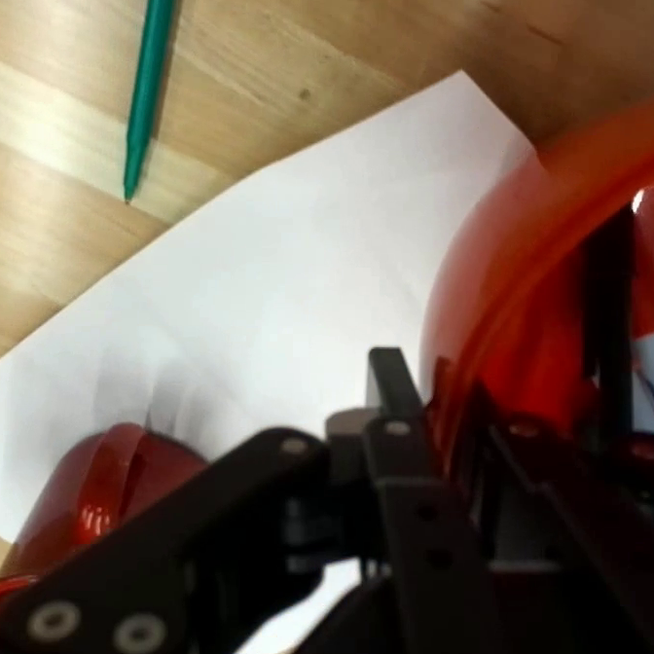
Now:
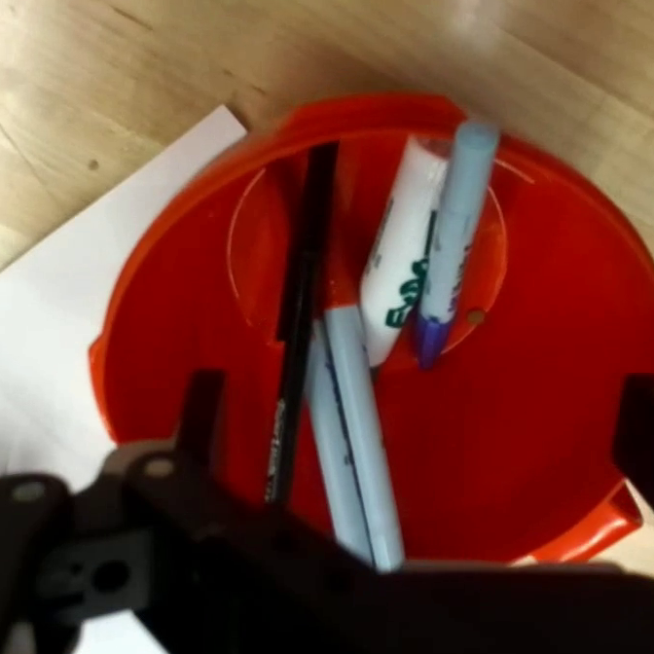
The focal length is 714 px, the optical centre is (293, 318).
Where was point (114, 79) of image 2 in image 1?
out of view
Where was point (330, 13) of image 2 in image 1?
out of view
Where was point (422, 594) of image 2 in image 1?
on the gripper
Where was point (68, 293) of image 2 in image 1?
[261, 234]
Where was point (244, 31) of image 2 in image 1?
out of view
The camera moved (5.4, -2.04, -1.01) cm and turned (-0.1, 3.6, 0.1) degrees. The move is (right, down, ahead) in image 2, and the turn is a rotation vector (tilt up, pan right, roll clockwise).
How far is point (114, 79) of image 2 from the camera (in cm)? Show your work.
Same point in image 1: out of view, so can't triangulate
Estimated depth ≈ 21.6 cm
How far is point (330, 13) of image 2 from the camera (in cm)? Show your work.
Same point in image 1: out of view, so can't triangulate
Estimated depth ≈ 20.3 cm
